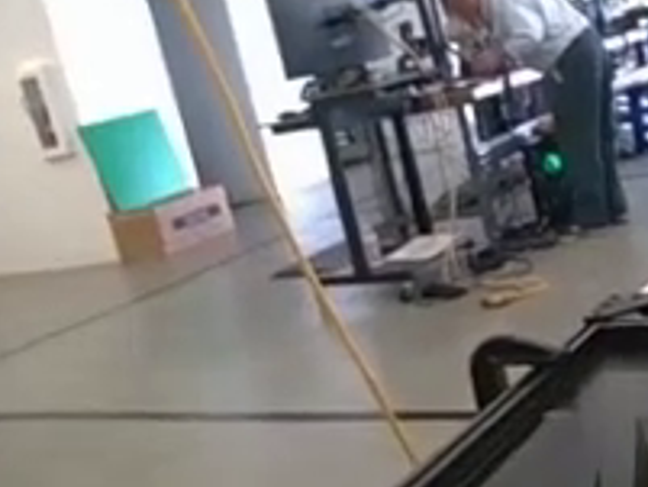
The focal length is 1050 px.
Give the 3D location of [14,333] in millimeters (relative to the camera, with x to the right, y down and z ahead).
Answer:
(-1583, 481, 5859)

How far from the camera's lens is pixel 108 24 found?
683.6 centimetres

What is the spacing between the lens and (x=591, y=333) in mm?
839

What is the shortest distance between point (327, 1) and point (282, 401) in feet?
6.862

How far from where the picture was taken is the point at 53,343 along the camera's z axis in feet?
18.312

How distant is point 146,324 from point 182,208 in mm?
1399

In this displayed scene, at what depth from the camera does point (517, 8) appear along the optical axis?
4696 millimetres

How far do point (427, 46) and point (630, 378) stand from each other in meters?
4.350

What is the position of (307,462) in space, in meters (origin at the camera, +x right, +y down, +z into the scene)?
(-0.039, 0.666, 3.212)

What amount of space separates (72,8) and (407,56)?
2603 millimetres

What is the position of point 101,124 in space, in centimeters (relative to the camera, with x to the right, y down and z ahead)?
(-132.6, -72.9, 683.5)

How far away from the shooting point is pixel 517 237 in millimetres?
5183

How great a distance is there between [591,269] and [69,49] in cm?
371.6

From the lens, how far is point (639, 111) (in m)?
5.504

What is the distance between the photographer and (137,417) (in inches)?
163.31

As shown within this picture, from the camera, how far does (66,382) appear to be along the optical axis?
490.9 cm

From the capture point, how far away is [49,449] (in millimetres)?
4022
